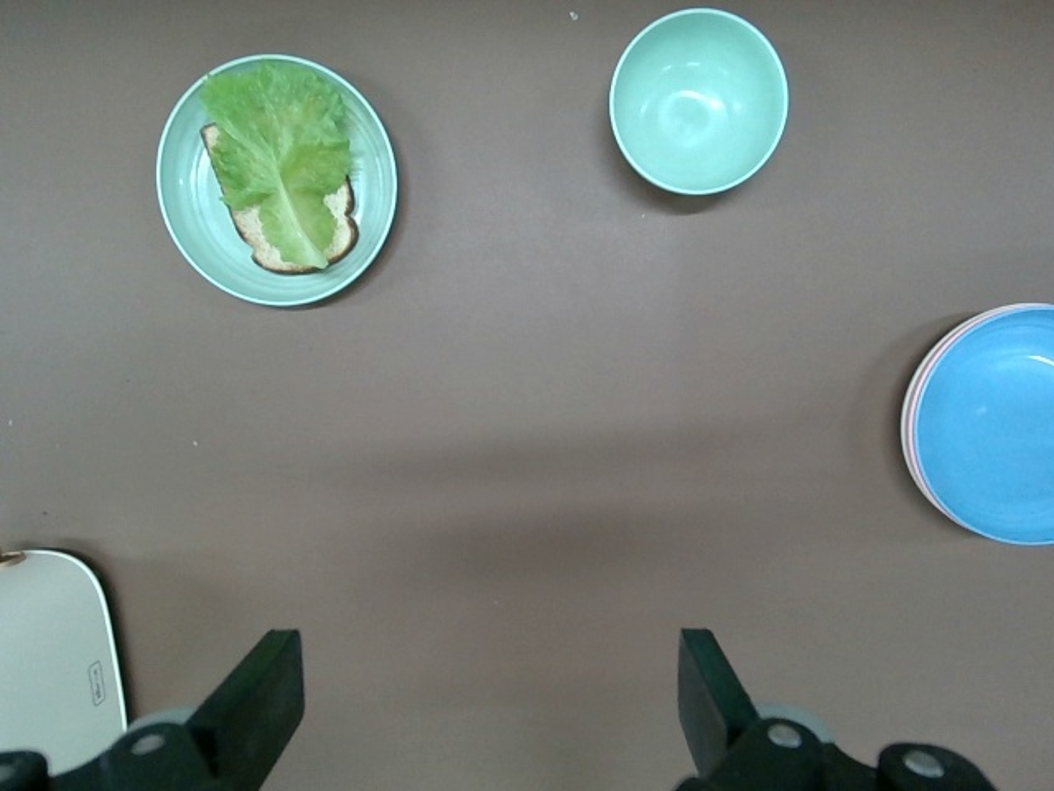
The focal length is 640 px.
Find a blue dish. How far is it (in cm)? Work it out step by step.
Position in the image: (982, 429)
Edges: (983, 323), (983, 534)
Span in the image = 534 - 323 = 211 px
Actual span ≈ 18.0 cm
Depth = focal length · actual span / span in the image = 640 · 18.0 / 211 = 54.6 cm
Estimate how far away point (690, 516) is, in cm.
57.2
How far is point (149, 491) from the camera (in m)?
0.580
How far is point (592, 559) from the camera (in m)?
0.578
